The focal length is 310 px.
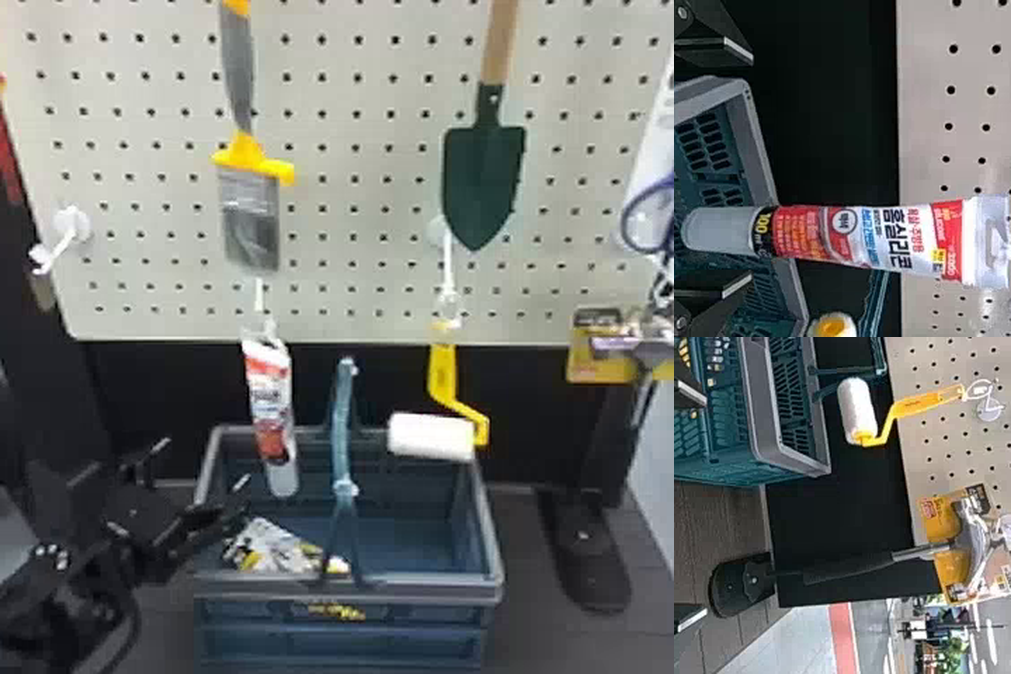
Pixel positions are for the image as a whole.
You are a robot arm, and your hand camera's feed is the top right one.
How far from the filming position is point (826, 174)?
1.087 ft

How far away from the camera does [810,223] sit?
7.27 inches

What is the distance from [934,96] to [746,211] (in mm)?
156

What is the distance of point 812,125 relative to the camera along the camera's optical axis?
12.14 inches

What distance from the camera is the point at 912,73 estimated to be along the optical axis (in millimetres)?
219

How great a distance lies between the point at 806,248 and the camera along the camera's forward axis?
185 mm

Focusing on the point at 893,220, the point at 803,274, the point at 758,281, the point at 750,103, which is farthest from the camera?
the point at 803,274

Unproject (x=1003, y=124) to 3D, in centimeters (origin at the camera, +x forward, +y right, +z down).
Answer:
(21.6, 12.3, -3.4)

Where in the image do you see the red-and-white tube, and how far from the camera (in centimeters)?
[864,235], 16.9 centimeters

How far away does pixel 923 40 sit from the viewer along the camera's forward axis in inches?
8.06

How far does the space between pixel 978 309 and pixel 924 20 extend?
0.302m

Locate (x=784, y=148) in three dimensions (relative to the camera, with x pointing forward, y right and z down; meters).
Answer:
(0.332, -0.059, -0.021)

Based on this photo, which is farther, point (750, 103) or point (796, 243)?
point (750, 103)

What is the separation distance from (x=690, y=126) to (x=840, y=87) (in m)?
0.130

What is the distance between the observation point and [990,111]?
214mm

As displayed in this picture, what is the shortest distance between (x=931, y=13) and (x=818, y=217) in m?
0.152

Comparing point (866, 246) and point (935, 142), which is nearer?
point (866, 246)

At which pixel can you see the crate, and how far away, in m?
(747,141), 0.271 m

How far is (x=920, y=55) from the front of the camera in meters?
0.211
